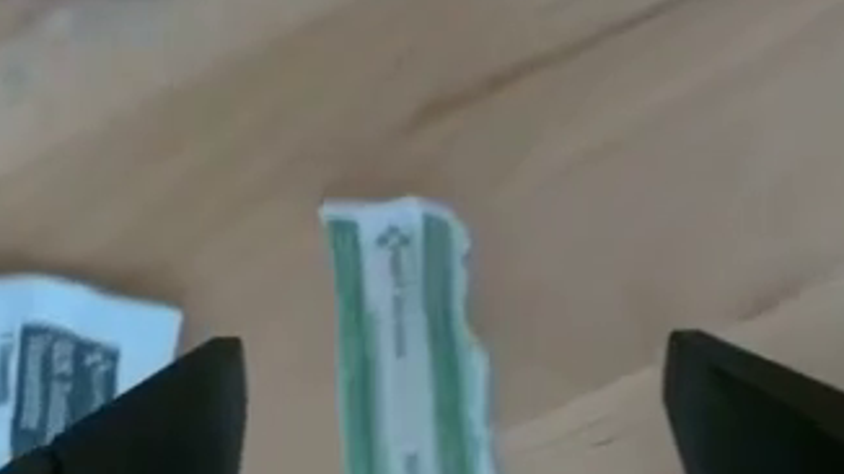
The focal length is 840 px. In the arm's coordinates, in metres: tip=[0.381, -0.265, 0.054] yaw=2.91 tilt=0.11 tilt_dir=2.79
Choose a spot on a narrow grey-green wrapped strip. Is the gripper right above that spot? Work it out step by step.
Narrow grey-green wrapped strip: pixel (415, 397)
Going straight down, the gripper lands at: (398, 226)
Gap right in the picture ≈ 0.003 m
Gap up in the picture ≈ -0.035 m
Picture right, in the arm's axes = (cos(yaw), sin(yaw)) = (cos(2.91), sin(2.91)) = (-0.973, 0.230)
Picture up, in the arm's axes = (-sin(yaw), cos(yaw)) = (-0.230, -0.973)
Move = gap right × picture right + gap up × picture up = 0.003 × (-0.973, 0.230) + (-0.035) × (-0.230, -0.973) = (0.005, 0.035) m
Target = tip + move = (0.381, -0.265) + (0.005, 0.035) = (0.386, -0.230) m
Length of the move = √(0.005² + 0.035²) = 0.035 m
Lined up (within 0.02 m)? 0.035 ≥ 0.02, so no
